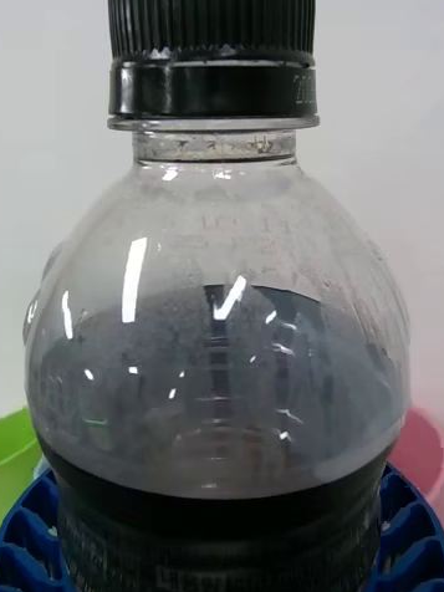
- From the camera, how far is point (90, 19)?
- about 42.6cm
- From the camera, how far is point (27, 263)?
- about 60.6cm
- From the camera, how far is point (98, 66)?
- about 44.0cm
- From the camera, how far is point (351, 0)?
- about 31.4cm
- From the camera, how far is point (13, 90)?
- about 50.7cm
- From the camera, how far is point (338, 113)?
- about 34.3cm
